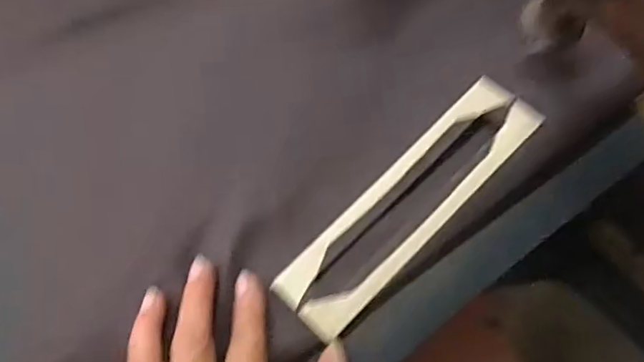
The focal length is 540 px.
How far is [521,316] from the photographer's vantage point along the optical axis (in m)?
1.09

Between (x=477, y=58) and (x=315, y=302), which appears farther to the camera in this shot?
(x=477, y=58)

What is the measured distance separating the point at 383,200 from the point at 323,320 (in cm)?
6.9

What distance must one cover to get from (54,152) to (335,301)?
173mm

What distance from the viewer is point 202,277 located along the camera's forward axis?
263 millimetres

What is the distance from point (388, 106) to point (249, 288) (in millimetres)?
127

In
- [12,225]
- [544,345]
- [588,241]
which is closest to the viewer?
[12,225]

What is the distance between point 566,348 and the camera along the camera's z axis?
1065mm

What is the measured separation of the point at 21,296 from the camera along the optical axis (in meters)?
0.28

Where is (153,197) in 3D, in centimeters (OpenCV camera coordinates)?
(-9.0, 0.9, 29.0)

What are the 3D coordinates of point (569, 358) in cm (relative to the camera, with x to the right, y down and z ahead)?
(48.5, 34.9, 106.3)

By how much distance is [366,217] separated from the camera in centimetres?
28.2

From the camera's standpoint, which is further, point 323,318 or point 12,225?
point 12,225

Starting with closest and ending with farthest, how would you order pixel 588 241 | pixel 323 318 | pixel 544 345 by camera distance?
pixel 323 318
pixel 588 241
pixel 544 345

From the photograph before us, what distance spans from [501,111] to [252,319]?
0.555ft

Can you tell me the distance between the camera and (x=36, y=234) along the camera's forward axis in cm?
28.5

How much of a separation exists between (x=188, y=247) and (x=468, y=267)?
0.466 feet

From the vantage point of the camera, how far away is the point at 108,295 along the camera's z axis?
27.3 cm

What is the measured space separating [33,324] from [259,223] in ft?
0.40

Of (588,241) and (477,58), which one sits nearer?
(477,58)

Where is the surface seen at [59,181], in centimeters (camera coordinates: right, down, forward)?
(-14.2, 0.0, 29.3)

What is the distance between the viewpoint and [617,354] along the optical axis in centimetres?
101.9

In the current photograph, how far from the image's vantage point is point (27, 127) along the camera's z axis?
299mm
